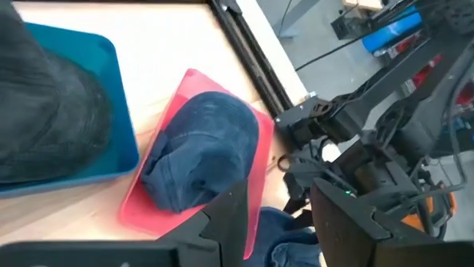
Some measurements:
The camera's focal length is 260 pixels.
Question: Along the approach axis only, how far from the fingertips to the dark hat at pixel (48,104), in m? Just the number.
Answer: 0.136

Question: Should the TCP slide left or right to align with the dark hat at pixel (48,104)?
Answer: left

